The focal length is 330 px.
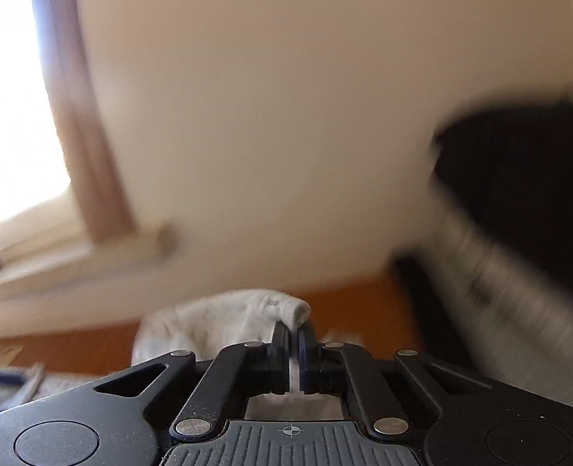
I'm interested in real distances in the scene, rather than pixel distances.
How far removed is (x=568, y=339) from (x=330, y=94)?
0.267 meters

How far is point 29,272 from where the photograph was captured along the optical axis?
328 millimetres

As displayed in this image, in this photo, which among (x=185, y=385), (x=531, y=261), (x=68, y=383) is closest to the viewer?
(x=185, y=385)

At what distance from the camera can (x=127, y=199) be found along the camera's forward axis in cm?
32.8

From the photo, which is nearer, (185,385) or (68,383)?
(185,385)

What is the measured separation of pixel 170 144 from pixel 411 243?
0.263 metres

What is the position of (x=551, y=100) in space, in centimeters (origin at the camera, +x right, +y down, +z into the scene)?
(19.9, -10.5, 18.2)

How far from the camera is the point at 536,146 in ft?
0.525

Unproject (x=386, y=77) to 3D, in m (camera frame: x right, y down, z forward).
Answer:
(0.091, -0.145, 0.280)

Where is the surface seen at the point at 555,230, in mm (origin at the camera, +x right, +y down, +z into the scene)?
(145, -4, 139)

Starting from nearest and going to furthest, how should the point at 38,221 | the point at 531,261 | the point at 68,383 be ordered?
the point at 531,261 → the point at 68,383 → the point at 38,221

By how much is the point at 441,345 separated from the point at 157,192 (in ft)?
0.957

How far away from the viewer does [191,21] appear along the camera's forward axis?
26.5 cm

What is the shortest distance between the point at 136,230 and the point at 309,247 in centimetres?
18.3

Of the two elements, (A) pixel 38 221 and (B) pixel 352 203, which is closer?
(B) pixel 352 203

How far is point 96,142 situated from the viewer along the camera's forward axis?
0.304 meters

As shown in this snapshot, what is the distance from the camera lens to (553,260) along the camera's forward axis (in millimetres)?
140

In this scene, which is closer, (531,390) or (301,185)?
(531,390)

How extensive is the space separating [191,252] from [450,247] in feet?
0.836

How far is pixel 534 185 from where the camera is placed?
0.511 feet

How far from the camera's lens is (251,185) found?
0.321 meters

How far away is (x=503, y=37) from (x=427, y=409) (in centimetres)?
36.5

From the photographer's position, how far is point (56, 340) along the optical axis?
1.213ft
